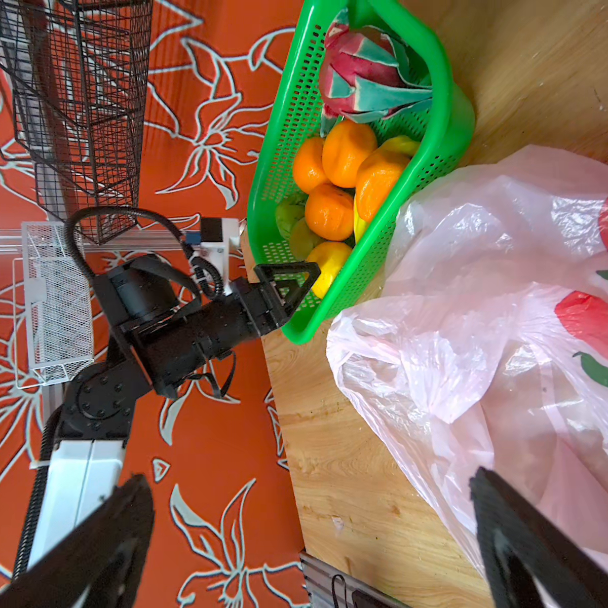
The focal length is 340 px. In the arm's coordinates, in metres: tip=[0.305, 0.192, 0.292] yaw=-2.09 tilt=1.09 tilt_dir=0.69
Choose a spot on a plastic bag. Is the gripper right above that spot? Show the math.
Plastic bag: at (580, 345)
Where the gripper would land: (603, 367)
Offset right in the picture ≈ -0.013 m
Offset up in the picture ≈ 0.006 m
Picture right, in the arm's axes = (cos(yaw), sin(yaw)) = (cos(-2.09), sin(-2.09)) = (-0.496, -0.868)
Picture up, in the arm's axes = (-sin(yaw), cos(yaw)) = (0.868, -0.496)
Move = offset right * picture right + offset up * picture up = -0.013 * (-0.496, -0.868) + 0.006 * (0.868, -0.496) = (0.012, 0.008) m
Target = tip + move = (0.305, 0.192) + (0.012, 0.008) = (0.317, 0.200) m
Length of the move = sqrt(0.012^2 + 0.008^2) = 0.014 m
Lined up (within 0.02 m)? 0.014 < 0.02, so yes
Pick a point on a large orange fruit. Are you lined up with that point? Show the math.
Large orange fruit: at (330, 203)
Where the gripper would land: (603, 367)
Offset right in the picture ≈ -0.306 m
Offset up in the picture ≈ 0.105 m
Picture right, in the arm's axes = (cos(yaw), sin(yaw)) = (cos(-2.09), sin(-2.09)) = (-0.496, -0.868)
Picture up, in the arm's axes = (-sin(yaw), cos(yaw)) = (0.868, -0.496)
Move = offset right * picture right + offset up * picture up = -0.306 * (-0.496, -0.868) + 0.105 * (0.868, -0.496) = (0.243, 0.214) m
Target = tip + move = (0.305, 0.192) + (0.243, 0.214) = (0.548, 0.406) m
Length of the move = sqrt(0.243^2 + 0.214^2) = 0.324 m
Lined up (within 0.02 m)? 0.324 >= 0.02, so no
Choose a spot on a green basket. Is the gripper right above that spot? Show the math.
Green basket: at (442, 125)
Where the gripper would land: (603, 367)
Offset right in the picture ≈ -0.114 m
Offset up in the picture ≈ 0.143 m
Picture right, in the arm's axes = (cos(yaw), sin(yaw)) = (cos(-2.09), sin(-2.09)) = (-0.496, -0.868)
Picture up, in the arm's axes = (-sin(yaw), cos(yaw)) = (0.868, -0.496)
Move = offset right * picture right + offset up * picture up = -0.114 * (-0.496, -0.868) + 0.143 * (0.868, -0.496) = (0.181, 0.028) m
Target = tip + move = (0.305, 0.192) + (0.181, 0.028) = (0.486, 0.220) m
Length of the move = sqrt(0.181^2 + 0.028^2) = 0.183 m
Lined up (within 0.02 m)? 0.183 >= 0.02, so no
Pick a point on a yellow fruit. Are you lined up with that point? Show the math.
Yellow fruit: at (330, 254)
Where the gripper would land: (603, 367)
Offset right in the picture ≈ -0.315 m
Offset up in the picture ≈ 0.043 m
Picture right, in the arm's axes = (cos(yaw), sin(yaw)) = (cos(-2.09), sin(-2.09)) = (-0.496, -0.868)
Picture up, in the arm's axes = (-sin(yaw), cos(yaw)) = (0.868, -0.496)
Move = offset right * picture right + offset up * picture up = -0.315 * (-0.496, -0.868) + 0.043 * (0.868, -0.496) = (0.194, 0.252) m
Target = tip + move = (0.305, 0.192) + (0.194, 0.252) = (0.499, 0.444) m
Length of the move = sqrt(0.194^2 + 0.252^2) = 0.318 m
Lined up (within 0.02 m)? 0.318 >= 0.02, so no
